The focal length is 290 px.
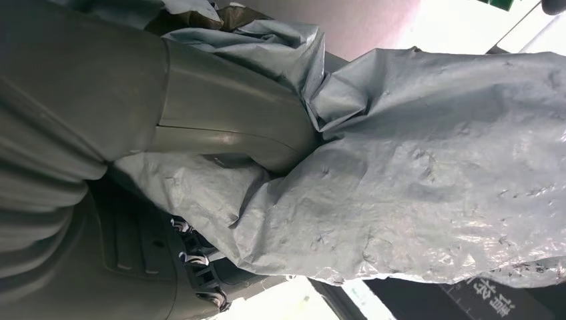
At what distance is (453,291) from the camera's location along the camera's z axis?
0.26m

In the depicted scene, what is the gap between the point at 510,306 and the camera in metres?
0.24

